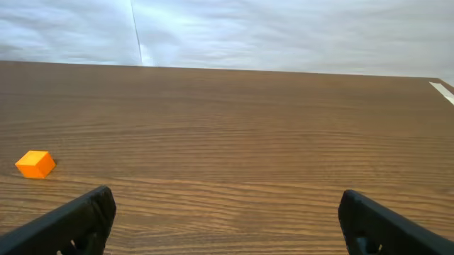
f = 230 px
Q: what sideways move puts the gripper in line with the orange cube @ (x=35, y=165)? Roughly is fine.
A: 25 cm to the left, roughly.
Q: how far forward must the claw go to be level with the orange cube @ (x=35, y=165)
Roughly is fine.
A: 16 cm or so.
